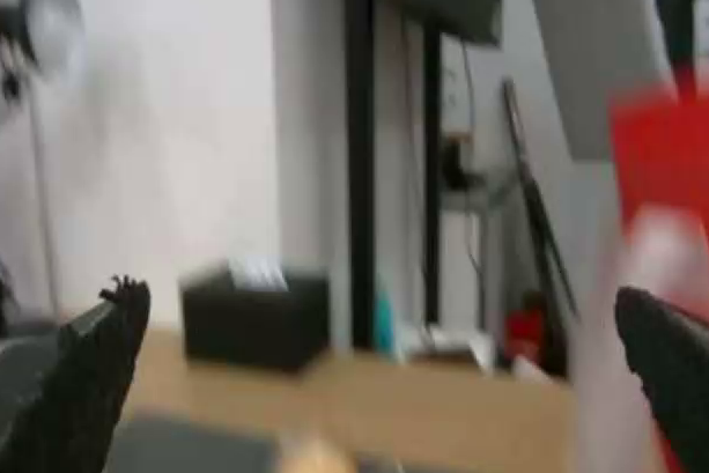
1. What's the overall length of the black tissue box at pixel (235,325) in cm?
roughly 22.3 cm
